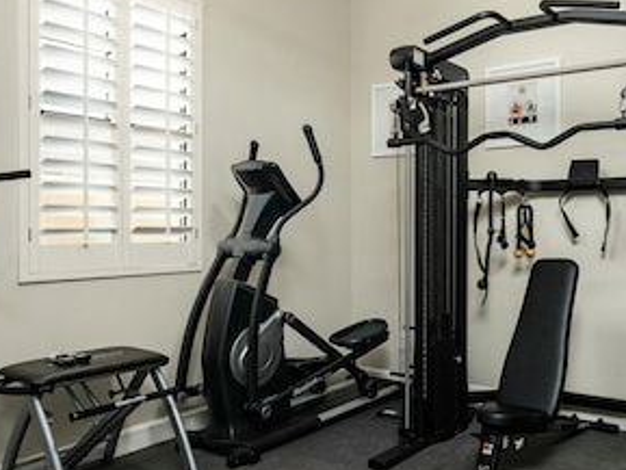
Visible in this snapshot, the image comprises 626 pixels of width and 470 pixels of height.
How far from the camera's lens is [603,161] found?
3226 millimetres

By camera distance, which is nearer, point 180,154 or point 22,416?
point 22,416

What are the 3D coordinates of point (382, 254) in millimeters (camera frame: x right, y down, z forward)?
(526, 141, 4407)

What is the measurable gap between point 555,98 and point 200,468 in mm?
2786

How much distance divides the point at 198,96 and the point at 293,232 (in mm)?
1074

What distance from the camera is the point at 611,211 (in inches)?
125

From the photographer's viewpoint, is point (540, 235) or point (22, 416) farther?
point (540, 235)

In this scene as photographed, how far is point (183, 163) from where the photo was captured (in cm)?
363

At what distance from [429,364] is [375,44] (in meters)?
2.44

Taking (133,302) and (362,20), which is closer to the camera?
(133,302)

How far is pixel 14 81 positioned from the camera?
9.96 ft

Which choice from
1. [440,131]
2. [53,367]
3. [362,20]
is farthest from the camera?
[362,20]

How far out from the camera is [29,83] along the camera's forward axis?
3072 millimetres

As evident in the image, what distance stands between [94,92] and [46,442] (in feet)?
5.36

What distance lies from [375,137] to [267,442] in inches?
88.6

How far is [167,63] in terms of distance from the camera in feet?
11.6

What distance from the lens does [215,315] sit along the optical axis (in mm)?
3311

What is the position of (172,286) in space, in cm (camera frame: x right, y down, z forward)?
(-72, 28, 361)

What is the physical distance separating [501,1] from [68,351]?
3132 millimetres

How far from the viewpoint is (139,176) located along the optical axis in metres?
3.45

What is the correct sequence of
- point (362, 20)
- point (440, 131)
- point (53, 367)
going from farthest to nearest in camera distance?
1. point (362, 20)
2. point (440, 131)
3. point (53, 367)

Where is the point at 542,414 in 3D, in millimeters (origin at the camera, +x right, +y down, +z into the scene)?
(1007, 793, 2516)

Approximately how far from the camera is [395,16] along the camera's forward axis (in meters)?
4.33
